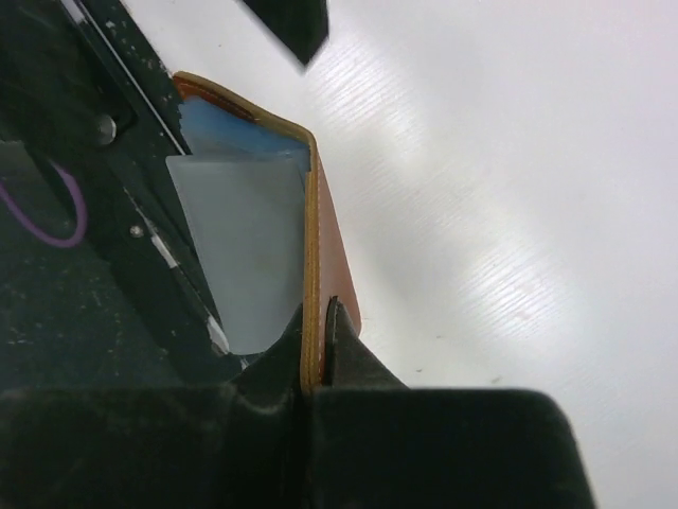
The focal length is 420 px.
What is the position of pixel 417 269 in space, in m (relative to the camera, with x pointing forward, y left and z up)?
(0.374, -0.068, -0.012)

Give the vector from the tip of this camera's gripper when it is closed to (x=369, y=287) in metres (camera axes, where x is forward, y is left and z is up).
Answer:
(0.231, -0.031, -0.009)

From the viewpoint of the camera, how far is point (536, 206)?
36.0cm

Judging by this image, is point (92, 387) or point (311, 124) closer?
point (311, 124)

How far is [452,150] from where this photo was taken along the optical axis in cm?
36.4

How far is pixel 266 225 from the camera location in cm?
15.4

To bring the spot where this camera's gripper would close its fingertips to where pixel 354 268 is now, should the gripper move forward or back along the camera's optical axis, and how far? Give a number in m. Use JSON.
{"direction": "forward", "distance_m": 0.230}

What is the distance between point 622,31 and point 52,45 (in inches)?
19.32

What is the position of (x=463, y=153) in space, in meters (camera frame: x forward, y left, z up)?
(0.363, -0.106, 0.091)

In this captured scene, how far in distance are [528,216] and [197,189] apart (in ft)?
0.988

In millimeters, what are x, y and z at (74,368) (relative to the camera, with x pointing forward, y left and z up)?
(411, 267, -111)

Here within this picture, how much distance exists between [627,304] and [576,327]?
0.152 ft

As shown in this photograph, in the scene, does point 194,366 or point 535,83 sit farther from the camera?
point 194,366

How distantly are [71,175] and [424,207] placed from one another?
1.113ft

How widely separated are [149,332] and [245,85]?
251 mm

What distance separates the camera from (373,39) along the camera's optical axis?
0.365 meters

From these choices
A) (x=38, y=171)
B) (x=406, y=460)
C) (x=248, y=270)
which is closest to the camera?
(x=406, y=460)

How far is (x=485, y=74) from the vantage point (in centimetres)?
35.7

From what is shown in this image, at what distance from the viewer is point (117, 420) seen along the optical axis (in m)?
0.033

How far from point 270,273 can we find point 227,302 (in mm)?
27

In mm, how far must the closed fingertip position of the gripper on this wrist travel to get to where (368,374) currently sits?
67

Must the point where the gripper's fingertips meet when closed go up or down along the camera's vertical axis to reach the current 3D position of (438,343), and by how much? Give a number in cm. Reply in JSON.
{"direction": "down", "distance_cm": 5.8}

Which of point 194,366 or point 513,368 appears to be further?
point 194,366

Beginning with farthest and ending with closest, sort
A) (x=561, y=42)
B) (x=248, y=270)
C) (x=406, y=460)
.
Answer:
(x=561, y=42) > (x=248, y=270) > (x=406, y=460)

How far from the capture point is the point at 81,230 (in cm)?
40.2

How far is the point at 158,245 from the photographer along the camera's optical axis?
0.395 metres

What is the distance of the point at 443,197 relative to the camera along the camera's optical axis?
14.47 inches
